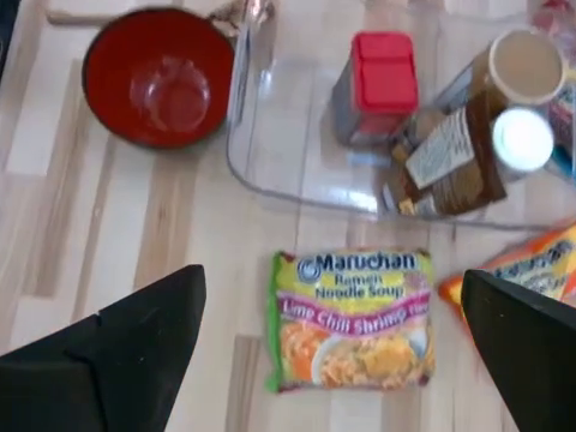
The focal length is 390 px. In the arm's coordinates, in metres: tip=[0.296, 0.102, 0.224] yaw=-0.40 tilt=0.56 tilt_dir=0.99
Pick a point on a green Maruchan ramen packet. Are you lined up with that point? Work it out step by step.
Green Maruchan ramen packet: at (355, 318)
Where the gripper would land: (283, 290)
Error right in the image ≈ 0.056 m
Error up in the image ≈ -0.022 m
Image right, in the arm's axes = (cos(yaw), sin(yaw)) = (cos(-0.40), sin(-0.40)) = (0.921, -0.389)
Image up, in the arm's axes = (-sin(yaw), cos(yaw)) = (0.389, 0.921)
Move = error right × image right + error up × image up = 0.056 × (0.921, -0.389) + (-0.022) × (0.389, 0.921) = (0.043, -0.042) m
Target = tip + move = (0.296, 0.102) + (0.043, -0.042) = (0.339, 0.060) m
Distance to move = √(0.043² + (-0.042)²) = 0.060 m
Lined up (within 0.02 m)? 0.060 ≥ 0.02, so no
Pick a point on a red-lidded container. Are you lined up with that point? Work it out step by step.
Red-lidded container: at (383, 75)
Where the gripper would land: (283, 290)
Error right in the image ≈ 0.068 m
Error up in the image ≈ 0.158 m
Image right, in the arm's axes = (cos(yaw), sin(yaw)) = (cos(-0.40), sin(-0.40)) = (0.921, -0.389)
Image up, in the arm's axes = (-sin(yaw), cos(yaw)) = (0.389, 0.921)
Move = error right × image right + error up × image up = 0.068 × (0.921, -0.389) + 0.158 × (0.389, 0.921) = (0.124, 0.119) m
Target = tip + move = (0.296, 0.102) + (0.124, 0.119) = (0.420, 0.221) m
Distance to move = √(0.124² + 0.119²) = 0.172 m
Lined up (within 0.02 m)? 0.172 ≥ 0.02, so no
